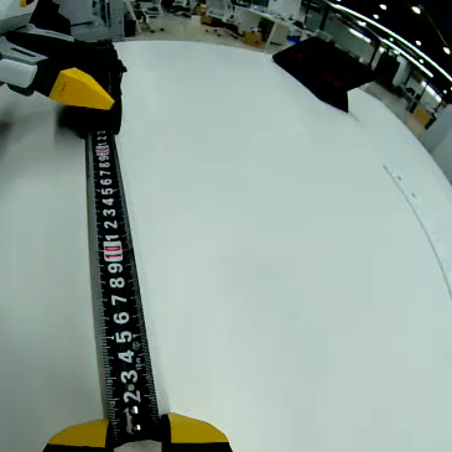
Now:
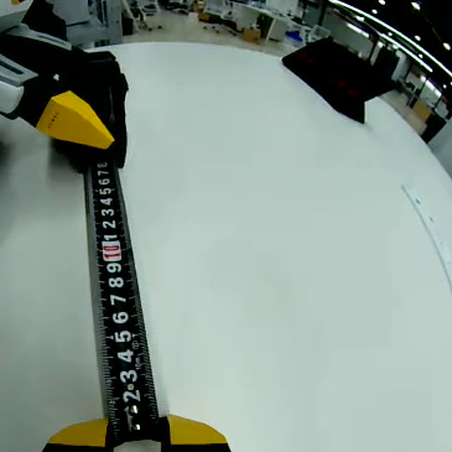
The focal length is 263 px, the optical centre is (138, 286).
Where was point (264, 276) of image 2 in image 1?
[243, 223]
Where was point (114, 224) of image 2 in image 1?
[109, 174]
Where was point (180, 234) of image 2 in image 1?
[166, 188]
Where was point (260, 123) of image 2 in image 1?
[245, 108]
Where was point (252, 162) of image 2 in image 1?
[234, 138]
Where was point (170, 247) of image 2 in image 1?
[157, 196]
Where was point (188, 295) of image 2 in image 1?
[173, 234]
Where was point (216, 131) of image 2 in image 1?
[203, 113]
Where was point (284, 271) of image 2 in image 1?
[261, 221]
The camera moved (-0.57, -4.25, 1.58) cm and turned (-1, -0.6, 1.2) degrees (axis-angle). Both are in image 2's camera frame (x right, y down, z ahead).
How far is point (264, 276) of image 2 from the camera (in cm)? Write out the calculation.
In image 1: (243, 223)
Lens distortion: too large to triangulate
Estimated depth ≈ 15.3 cm
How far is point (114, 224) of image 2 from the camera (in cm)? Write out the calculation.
In image 1: (109, 174)
Lens distortion: too large to triangulate
Estimated depth ≈ 14.9 cm
